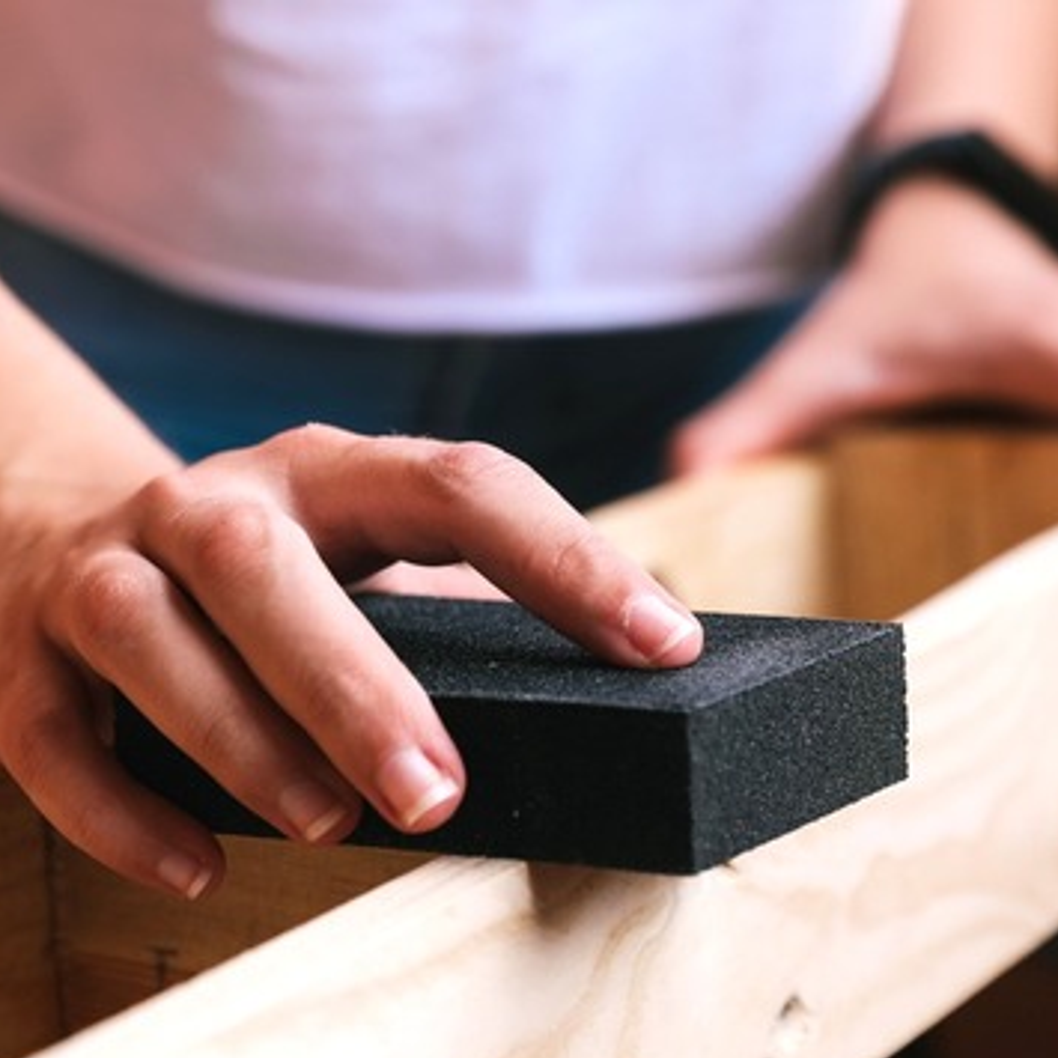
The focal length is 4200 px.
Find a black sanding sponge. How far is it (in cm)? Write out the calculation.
Position in the image: (618, 734)
Opposite edges: (117, 752), (904, 722)
Apparent size = √((904 - 117)² + (752 - 722)²) = 788 px
Real size ≈ 11.5 cm
Distance from the camera = focal length × real size / apparent size = 4200 × 11.5 / 788 = 61.3 cm
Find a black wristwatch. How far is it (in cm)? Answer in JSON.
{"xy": [979, 177], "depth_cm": 93.2}
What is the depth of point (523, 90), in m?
0.913
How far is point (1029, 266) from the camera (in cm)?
92.3
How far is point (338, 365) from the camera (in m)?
0.922
